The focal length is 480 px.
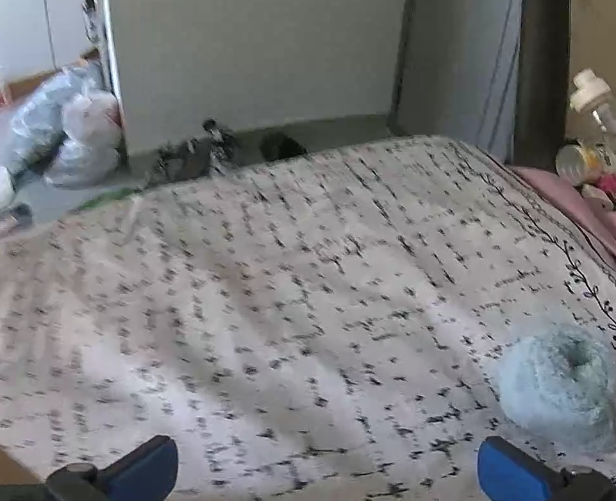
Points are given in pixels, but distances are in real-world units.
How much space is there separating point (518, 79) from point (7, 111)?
226.3 centimetres

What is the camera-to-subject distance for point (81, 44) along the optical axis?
214.7 cm

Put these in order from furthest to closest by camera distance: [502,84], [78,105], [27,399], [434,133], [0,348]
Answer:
[434,133]
[78,105]
[502,84]
[0,348]
[27,399]

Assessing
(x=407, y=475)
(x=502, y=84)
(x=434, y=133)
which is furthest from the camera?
(x=434, y=133)

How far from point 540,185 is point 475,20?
34.35 inches

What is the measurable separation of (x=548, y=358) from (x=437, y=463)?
0.103m

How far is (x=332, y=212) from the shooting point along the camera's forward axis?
0.485 metres

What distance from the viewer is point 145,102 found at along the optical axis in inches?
53.40

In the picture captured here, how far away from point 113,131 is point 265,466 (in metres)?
1.347

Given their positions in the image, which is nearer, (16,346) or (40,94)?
(16,346)

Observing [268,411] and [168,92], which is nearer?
[268,411]

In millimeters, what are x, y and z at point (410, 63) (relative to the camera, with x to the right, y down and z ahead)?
(343, -661, 1552)

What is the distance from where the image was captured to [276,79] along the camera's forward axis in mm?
1485

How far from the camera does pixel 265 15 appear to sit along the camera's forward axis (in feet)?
4.362

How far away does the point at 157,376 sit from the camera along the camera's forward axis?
332 mm

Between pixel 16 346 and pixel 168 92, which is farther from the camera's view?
pixel 168 92

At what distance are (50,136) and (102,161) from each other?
228 mm

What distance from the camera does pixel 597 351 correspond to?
28.9cm

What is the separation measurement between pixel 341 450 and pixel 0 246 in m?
0.411

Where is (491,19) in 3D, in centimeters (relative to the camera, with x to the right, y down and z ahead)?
(48.8, -65.7, 114.5)

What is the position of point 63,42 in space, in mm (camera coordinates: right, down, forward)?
(-1265, -1130, 2097)

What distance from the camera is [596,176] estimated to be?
2.057ft

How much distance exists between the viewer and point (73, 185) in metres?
1.385
